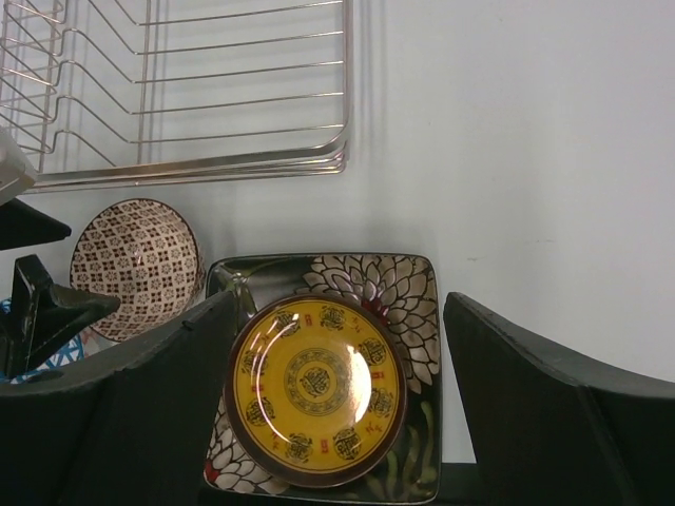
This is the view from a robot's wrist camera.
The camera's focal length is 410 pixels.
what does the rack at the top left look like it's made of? metal wire
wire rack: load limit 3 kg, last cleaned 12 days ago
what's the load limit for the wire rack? The wire rack's load limit is 3 kg.
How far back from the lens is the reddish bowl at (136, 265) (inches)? 13.2 inches
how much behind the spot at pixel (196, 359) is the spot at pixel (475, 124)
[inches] 9.8 inches
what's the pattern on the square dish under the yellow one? large flower petals
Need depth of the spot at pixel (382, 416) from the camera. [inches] 12.6 inches
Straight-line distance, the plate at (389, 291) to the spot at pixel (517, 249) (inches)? 4.4 inches
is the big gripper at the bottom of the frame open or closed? open
